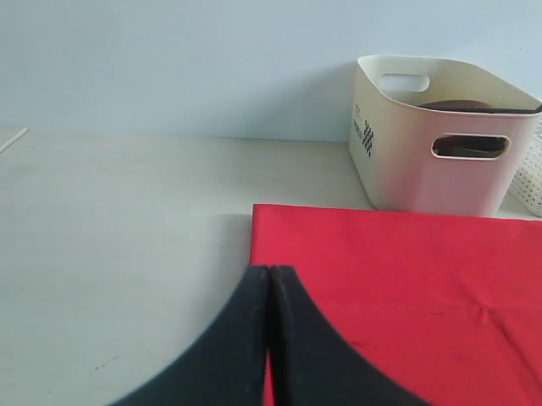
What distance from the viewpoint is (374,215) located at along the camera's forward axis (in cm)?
48.7

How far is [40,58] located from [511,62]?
0.70 meters

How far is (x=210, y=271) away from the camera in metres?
0.42

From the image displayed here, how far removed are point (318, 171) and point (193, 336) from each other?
333 mm

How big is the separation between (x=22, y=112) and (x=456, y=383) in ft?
2.27

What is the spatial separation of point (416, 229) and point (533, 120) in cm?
16.3

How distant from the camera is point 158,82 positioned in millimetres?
644

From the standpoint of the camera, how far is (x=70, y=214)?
49.0 centimetres

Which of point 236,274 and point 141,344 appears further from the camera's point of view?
point 236,274

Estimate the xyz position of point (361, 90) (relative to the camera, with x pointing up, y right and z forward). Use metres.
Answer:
(0.127, 0.123, 0.560)

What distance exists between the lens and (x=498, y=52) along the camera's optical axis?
24.71 inches

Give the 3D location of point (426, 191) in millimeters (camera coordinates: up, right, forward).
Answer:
(-8, 180, 479)

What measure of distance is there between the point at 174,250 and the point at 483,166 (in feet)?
1.14

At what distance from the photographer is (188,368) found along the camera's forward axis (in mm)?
68

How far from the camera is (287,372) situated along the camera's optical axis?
69 millimetres

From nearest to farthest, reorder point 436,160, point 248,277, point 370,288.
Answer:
point 248,277
point 370,288
point 436,160

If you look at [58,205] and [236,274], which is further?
[58,205]

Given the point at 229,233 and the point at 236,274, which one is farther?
the point at 229,233

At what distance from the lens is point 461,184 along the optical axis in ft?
1.55

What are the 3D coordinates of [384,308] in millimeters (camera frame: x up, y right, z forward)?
(-112, 104, 379)

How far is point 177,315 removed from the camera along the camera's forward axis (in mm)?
366

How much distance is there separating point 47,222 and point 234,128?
319 mm

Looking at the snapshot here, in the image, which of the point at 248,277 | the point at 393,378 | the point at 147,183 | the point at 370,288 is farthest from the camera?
the point at 147,183
